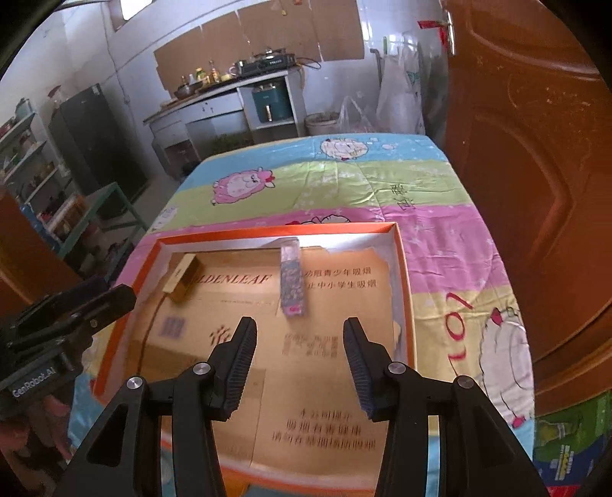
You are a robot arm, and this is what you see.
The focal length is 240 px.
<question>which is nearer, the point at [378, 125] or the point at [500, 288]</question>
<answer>The point at [500, 288].</answer>
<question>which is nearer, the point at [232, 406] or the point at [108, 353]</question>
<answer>The point at [232, 406].</answer>
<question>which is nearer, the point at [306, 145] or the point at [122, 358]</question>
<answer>The point at [122, 358].</answer>
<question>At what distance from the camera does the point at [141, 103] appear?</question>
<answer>159.7 cm.</answer>
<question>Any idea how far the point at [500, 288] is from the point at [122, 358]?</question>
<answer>42.6 cm.</answer>
